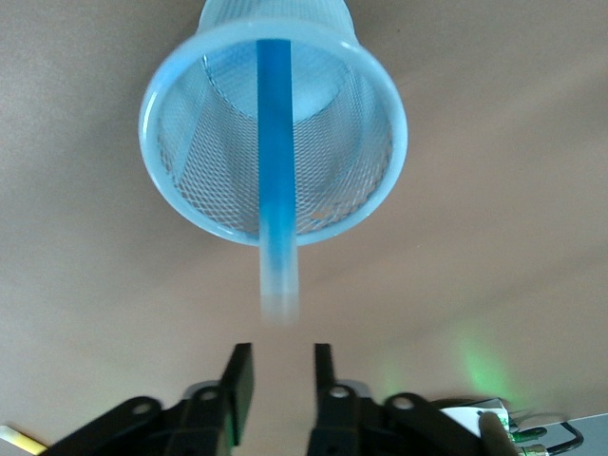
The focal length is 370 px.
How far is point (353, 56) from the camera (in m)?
0.11
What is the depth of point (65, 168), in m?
0.24
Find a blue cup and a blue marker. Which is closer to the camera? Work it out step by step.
Blue cup: pixel (375, 85), depth ≈ 11.5 cm
Blue marker: pixel (275, 180), depth ≈ 14.5 cm
Comparison: 11.5 < 14.5
Closer to the camera: blue cup
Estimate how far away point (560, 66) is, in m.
0.20
